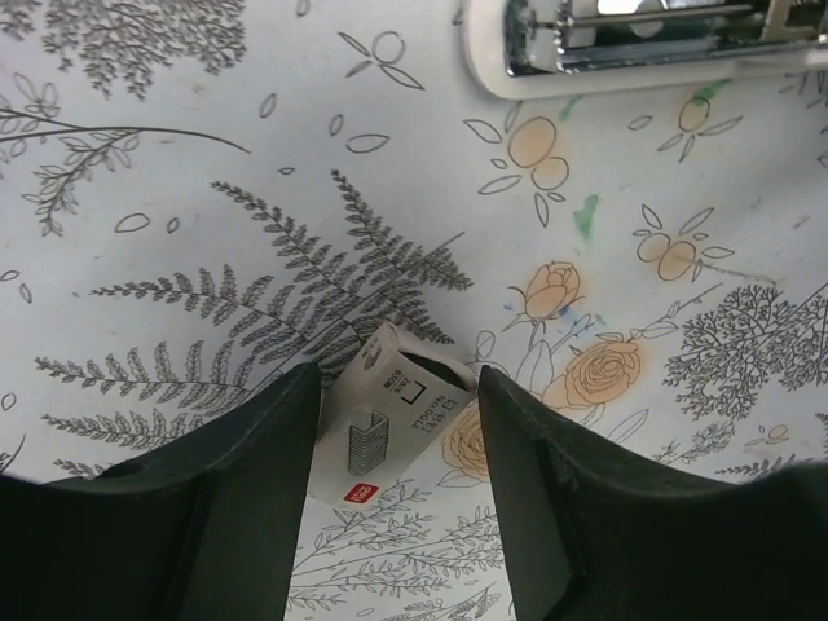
Operator: 3 inches wide hole, the small beige staple box pass or not
Yes or no?
Robot: yes
